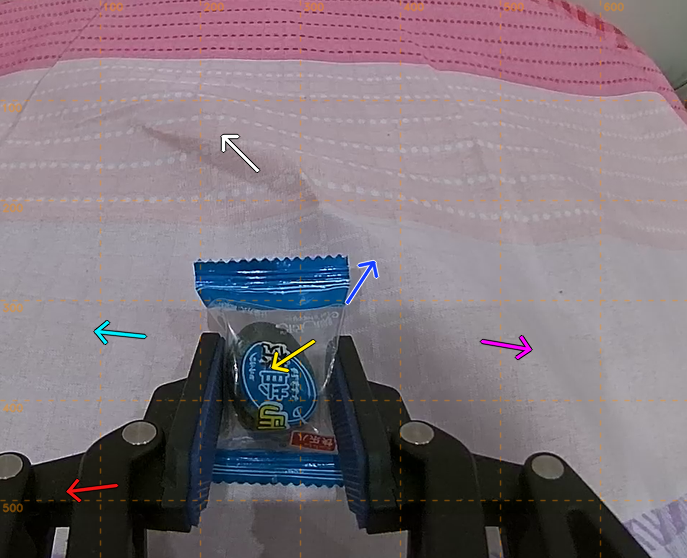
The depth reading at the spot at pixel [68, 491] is 6.3 centimetres.
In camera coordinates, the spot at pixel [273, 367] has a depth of 10.4 centimetres.
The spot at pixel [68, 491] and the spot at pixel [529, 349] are 13.9 centimetres apart.
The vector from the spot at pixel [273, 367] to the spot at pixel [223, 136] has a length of 11.9 centimetres.
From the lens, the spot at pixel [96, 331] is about 12.5 centimetres away.
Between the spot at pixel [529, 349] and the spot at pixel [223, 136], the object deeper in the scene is the spot at pixel [223, 136].
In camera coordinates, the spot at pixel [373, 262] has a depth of 15.4 centimetres.
